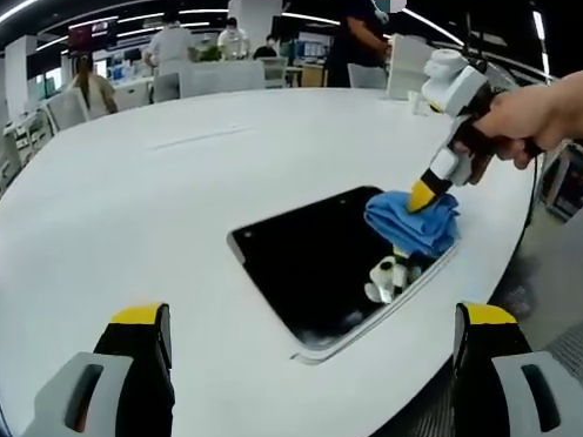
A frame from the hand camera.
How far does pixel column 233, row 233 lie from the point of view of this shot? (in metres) I'd estimate 0.277 metres.
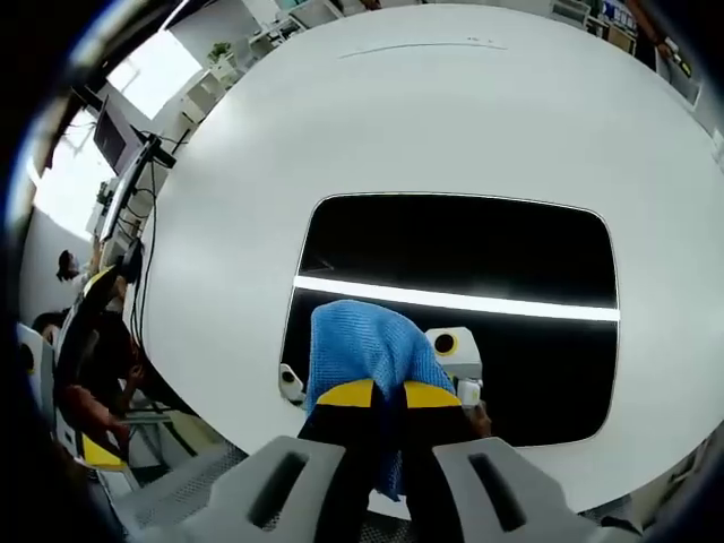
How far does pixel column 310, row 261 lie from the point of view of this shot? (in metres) I'd estimate 0.165 metres.
